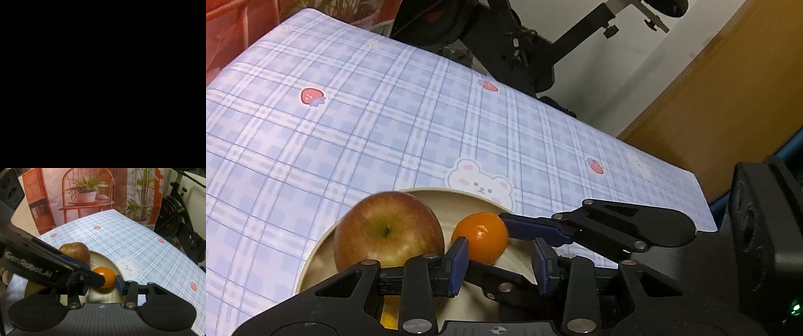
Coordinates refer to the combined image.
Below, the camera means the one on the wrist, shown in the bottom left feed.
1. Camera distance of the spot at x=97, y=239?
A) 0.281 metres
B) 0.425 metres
A
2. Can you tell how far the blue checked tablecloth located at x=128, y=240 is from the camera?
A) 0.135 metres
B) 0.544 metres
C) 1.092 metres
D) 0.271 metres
D
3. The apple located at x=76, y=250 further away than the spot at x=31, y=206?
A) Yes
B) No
B
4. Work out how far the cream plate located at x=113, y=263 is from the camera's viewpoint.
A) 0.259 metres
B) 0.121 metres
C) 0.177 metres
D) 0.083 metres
C
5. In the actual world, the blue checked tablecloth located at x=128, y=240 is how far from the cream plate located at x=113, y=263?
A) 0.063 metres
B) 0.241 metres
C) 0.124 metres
C
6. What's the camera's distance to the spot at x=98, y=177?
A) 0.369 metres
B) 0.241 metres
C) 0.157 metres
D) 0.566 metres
D
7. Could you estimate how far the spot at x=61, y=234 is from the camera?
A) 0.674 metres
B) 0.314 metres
B
